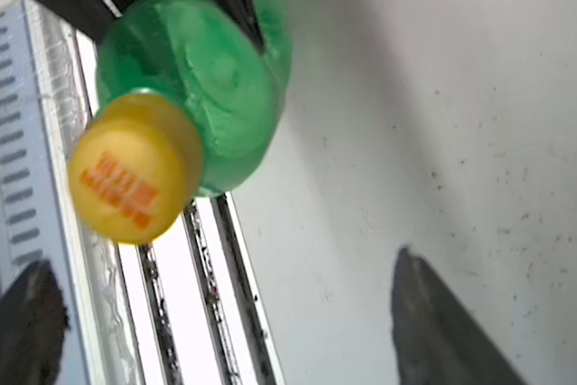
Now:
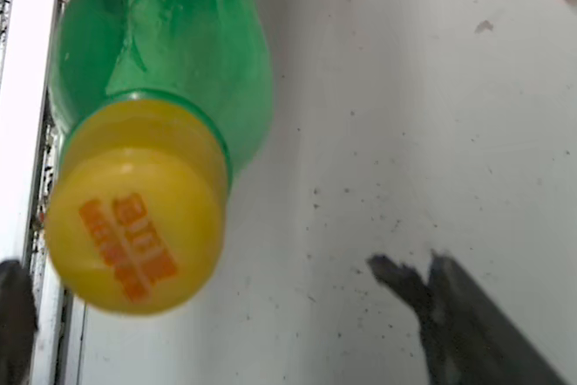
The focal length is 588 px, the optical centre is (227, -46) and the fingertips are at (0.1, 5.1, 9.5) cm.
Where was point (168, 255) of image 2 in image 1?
[145, 183]
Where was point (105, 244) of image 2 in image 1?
[106, 195]
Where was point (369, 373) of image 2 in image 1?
[562, 323]
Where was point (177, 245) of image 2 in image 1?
[149, 175]
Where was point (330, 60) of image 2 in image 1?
[398, 56]
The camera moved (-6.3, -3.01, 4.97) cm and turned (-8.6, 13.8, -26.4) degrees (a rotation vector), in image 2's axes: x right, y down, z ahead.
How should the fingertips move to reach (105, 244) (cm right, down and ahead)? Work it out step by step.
Same point in image 1: (106, 195)
Lens distortion: small
With the camera's turn undone = (106, 195) rotated by (8.6, -13.8, 26.4) degrees = (-123, 3)
Disparity in y = 3 - 244 = -241 px
Pixels from centre = 3 - (-46) = 49 px
Depth = (focal length * move down - pixels from centre * move ahead) / disparity = (588 * (-3.01) - 49 * 4.97) / (-241) = (-1769.88 - 243.53) / (-241) = -2013.41 / (-241) = 8.4 cm
Right of the camera ≈ -1.7 cm
Down from the camera ≈ 3.8 cm
Offset = (right, down, depth) - fingertips = (-1.7, 3.8, 8.4) - (0.1, 5.1, 9.5) = (-1.8, -1.3, -1.1) cm
Would closing now pinch that exact spot? maybe
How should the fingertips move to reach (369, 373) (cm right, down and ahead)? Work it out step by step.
Same point in image 1: (562, 323)
Lens distortion: small, but non-square pixels can throw off triangulation
Depth by eye ≈ 29.8 cm
Right of the camera ≈ 7.2 cm
Down from the camera ≈ 19.8 cm
Offset = (right, down, depth) - fingertips = (7.2, 19.8, 29.8) - (0.1, 5.1, 9.5) = (7.1, 14.7, 20.3) cm
Would closing now pinch that exact spot? no
